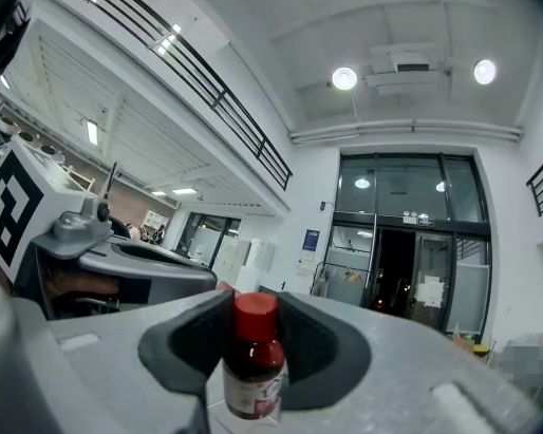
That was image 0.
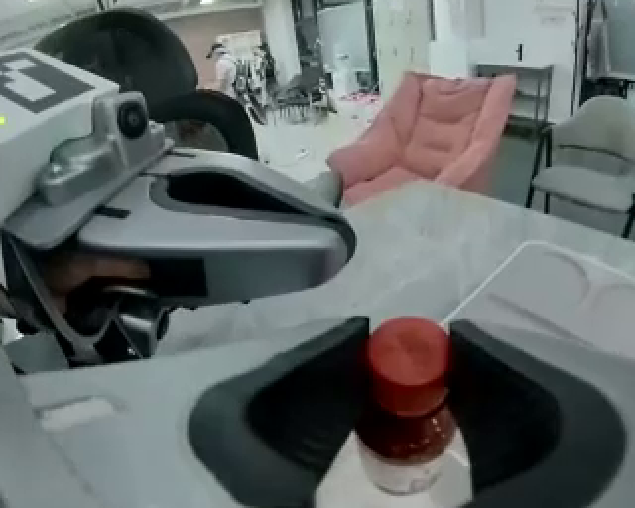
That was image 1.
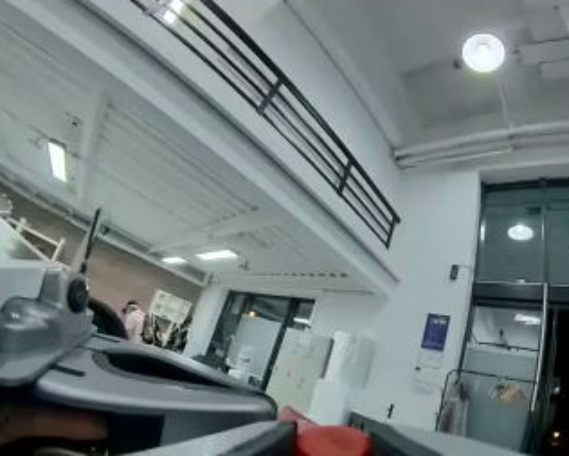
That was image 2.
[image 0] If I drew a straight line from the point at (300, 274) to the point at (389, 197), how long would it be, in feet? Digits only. 9.1
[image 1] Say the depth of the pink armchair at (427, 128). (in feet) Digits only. 4.4
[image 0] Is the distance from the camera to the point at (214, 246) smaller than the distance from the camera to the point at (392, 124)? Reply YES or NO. NO.
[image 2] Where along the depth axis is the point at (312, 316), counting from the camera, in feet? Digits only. 14.9
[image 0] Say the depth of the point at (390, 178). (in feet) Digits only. 11.6
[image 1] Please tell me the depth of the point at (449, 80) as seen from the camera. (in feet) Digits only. 4.1
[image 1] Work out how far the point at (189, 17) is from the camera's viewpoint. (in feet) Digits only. 16.0
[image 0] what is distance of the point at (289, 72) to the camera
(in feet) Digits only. 11.6
